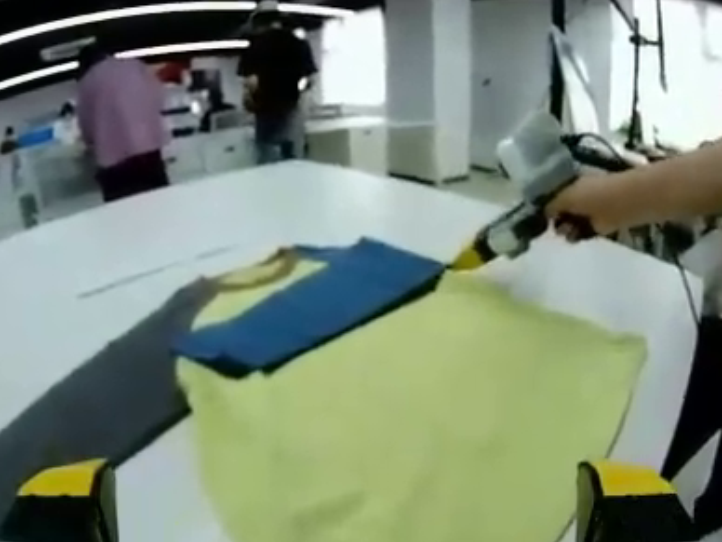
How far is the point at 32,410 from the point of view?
8.99 inches

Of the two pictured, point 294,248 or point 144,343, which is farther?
point 294,248

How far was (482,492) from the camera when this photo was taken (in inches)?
7.61

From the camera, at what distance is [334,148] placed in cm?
299.0

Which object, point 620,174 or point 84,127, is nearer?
point 620,174

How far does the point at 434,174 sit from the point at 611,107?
238.7 cm

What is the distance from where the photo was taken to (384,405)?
0.859 ft

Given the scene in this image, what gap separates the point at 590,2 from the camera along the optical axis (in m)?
3.358

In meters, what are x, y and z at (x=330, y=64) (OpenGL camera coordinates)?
(-0.433, 3.135, -5.402)

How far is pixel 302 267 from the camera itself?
0.468 meters

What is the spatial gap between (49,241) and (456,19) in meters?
4.814

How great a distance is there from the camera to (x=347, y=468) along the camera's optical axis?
0.694 ft

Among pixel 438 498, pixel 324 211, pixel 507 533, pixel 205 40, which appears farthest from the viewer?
pixel 205 40

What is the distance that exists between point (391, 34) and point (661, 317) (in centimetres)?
485.3

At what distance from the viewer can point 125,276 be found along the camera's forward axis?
18.30 inches

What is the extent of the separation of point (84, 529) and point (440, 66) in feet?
15.541

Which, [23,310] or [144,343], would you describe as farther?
[23,310]

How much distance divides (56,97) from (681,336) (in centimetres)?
718.4

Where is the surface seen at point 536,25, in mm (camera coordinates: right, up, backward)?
(2224, 3125, -3922)

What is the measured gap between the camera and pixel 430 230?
0.603m

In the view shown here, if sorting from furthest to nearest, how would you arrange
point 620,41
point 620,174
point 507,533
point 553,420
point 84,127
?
point 620,41, point 84,127, point 620,174, point 553,420, point 507,533

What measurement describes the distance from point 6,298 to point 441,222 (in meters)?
0.705

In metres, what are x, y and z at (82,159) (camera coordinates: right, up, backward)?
(-1.543, 0.661, -1.755)
